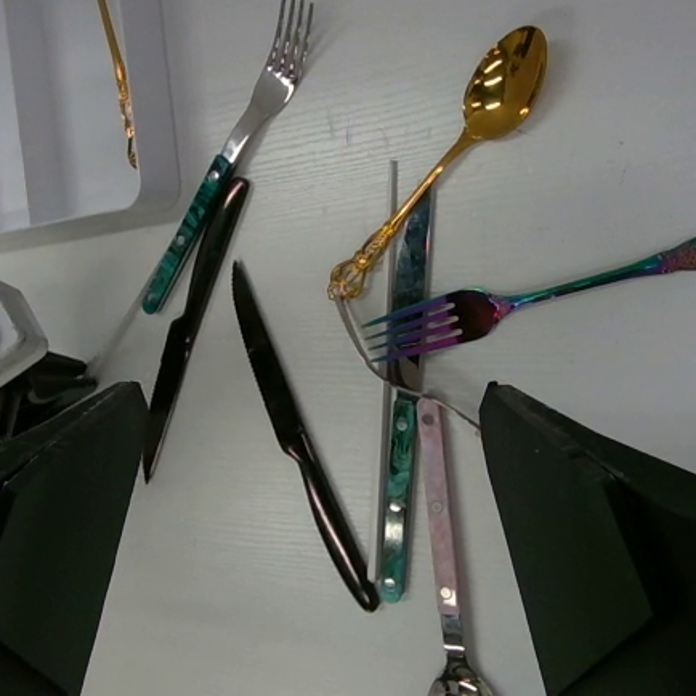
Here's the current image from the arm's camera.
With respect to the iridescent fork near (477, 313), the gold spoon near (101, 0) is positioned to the left in the frame.
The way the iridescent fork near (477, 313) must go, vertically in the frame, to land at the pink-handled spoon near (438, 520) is down.
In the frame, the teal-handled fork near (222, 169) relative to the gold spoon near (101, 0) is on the right.
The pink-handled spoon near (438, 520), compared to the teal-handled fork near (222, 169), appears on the right side in the image.
